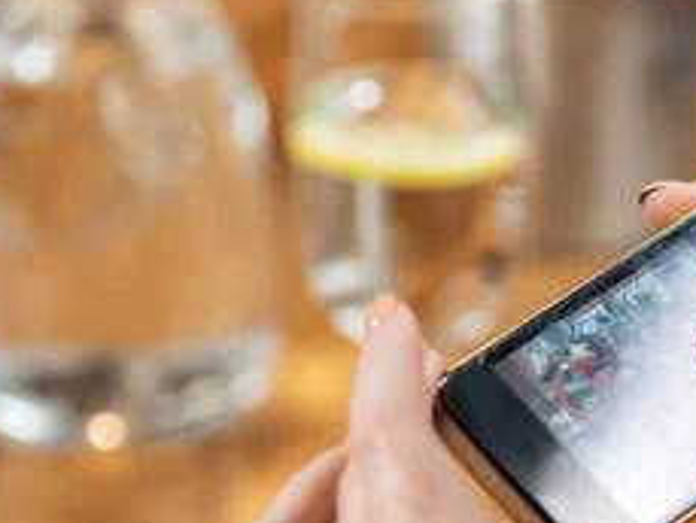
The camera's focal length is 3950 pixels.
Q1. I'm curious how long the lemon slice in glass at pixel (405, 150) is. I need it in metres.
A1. 0.077 m.

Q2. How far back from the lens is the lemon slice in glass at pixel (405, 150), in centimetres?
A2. 127.4 cm.

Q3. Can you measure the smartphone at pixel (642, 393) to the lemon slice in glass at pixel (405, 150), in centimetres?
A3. 38.3 cm.

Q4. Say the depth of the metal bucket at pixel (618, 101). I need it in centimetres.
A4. 141.6 cm.

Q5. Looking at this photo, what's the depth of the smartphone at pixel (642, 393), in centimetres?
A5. 90.8 cm.

